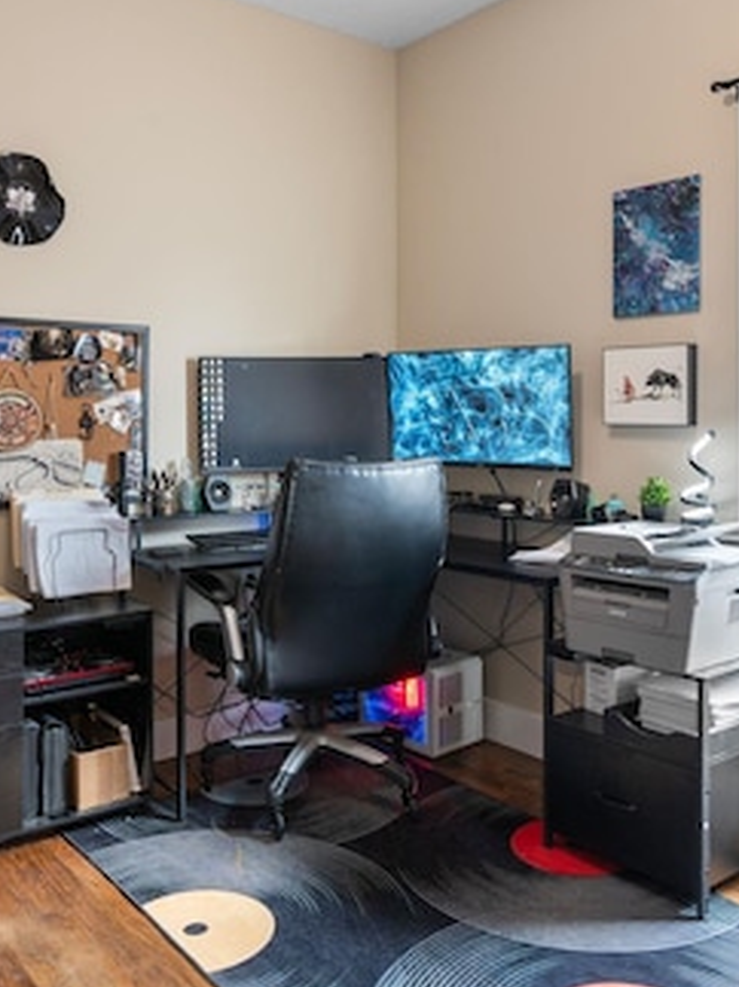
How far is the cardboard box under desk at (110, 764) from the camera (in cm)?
277.7
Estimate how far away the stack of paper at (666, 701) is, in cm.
228.1
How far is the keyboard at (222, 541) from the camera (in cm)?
314.5
